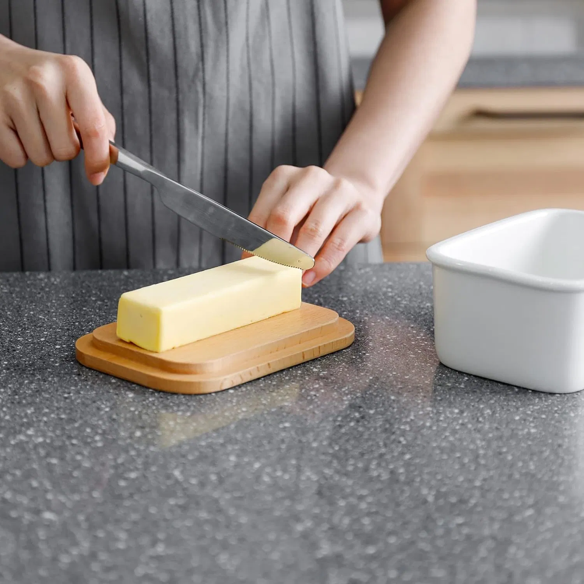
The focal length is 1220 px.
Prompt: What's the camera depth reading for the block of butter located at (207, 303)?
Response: Looks like 71.2 cm.

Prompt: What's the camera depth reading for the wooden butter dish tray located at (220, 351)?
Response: Looks like 69.8 cm.

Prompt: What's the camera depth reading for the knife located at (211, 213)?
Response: Looks like 76.2 cm.

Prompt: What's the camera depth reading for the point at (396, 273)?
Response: Looks like 89.7 cm.

